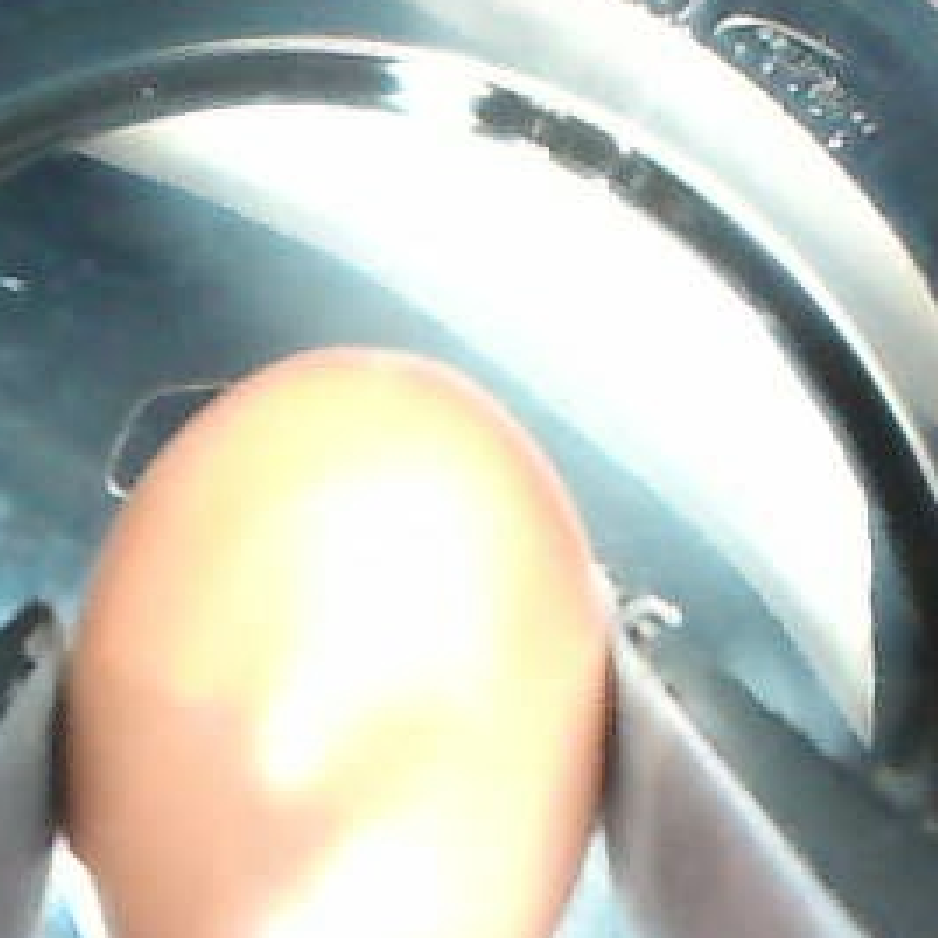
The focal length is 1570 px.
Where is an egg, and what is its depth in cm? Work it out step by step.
Location: (337, 691)
Edges: (64, 724), (607, 724)
Apparent size = 607 - 64 = 543 px
Physical size ~ 4.2 cm
Depth = focal length * physical size / apparent size = 1570 * 4.2 / 543 = 12.1 cm
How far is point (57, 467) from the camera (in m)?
0.164
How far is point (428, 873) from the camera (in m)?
0.112
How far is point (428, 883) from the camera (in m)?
0.112
